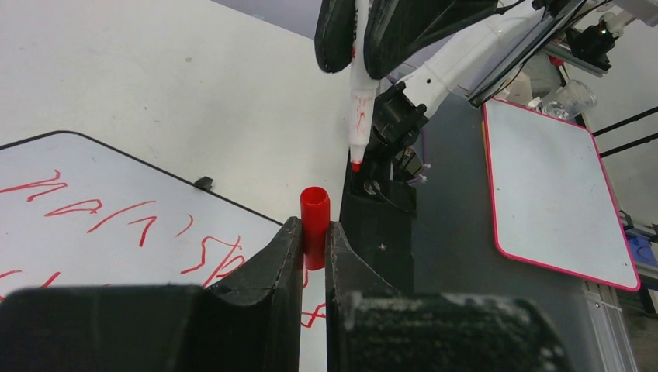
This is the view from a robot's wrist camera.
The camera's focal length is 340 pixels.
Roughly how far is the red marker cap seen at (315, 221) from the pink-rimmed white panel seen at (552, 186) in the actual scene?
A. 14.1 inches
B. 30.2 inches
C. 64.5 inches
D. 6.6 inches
B.
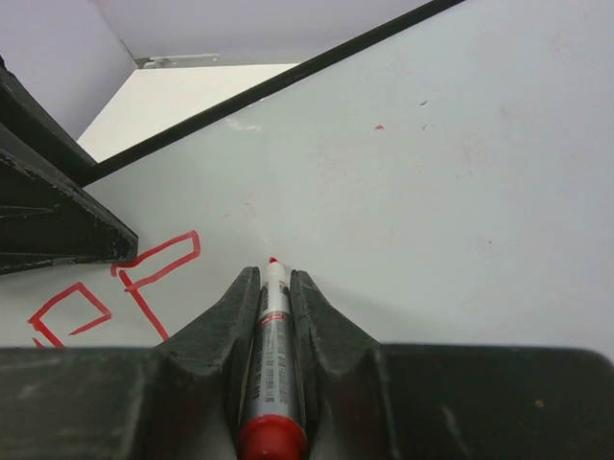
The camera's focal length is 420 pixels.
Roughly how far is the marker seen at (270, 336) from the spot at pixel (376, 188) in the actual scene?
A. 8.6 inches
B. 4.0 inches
B.
